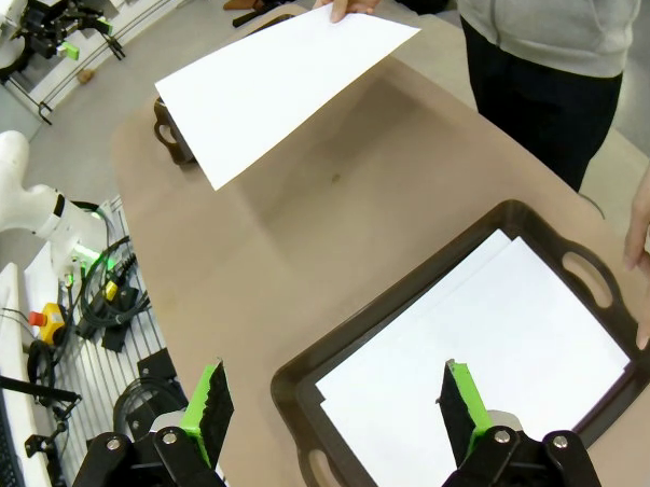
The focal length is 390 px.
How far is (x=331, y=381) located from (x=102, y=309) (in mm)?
611

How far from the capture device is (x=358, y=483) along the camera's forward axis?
378mm

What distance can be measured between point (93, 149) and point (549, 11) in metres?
3.122

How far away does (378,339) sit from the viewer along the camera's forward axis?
448mm

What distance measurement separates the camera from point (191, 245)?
615 millimetres

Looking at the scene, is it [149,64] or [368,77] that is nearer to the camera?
[368,77]

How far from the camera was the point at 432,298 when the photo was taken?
1.475 feet

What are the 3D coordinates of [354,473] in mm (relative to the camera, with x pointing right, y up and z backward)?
(32, -259, -385)

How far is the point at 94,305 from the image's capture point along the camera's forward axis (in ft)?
2.569

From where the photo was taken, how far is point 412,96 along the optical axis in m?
0.610

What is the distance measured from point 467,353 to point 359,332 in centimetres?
13.0

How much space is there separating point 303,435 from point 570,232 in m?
0.414

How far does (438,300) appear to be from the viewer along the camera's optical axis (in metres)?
0.446

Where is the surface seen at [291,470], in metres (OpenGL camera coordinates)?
(-0.042, -0.272, -0.411)

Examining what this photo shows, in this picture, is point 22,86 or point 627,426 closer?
point 627,426

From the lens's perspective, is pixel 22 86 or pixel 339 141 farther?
pixel 22 86

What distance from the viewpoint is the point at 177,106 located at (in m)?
0.434
